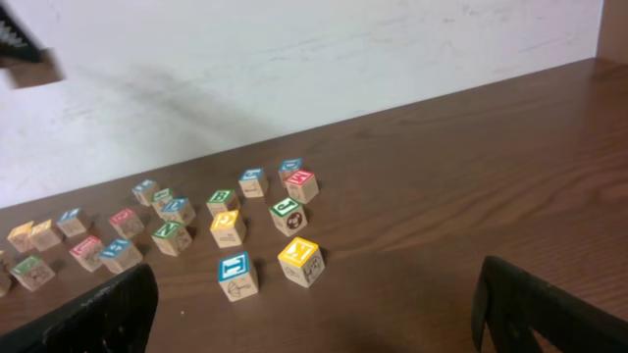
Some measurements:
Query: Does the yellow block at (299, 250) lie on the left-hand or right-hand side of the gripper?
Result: Left, judging by the image.
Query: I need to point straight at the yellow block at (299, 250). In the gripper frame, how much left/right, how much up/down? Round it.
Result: The gripper should go 1 cm left and 12 cm down.
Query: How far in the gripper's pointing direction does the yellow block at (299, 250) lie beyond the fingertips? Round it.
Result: Approximately 17 cm.
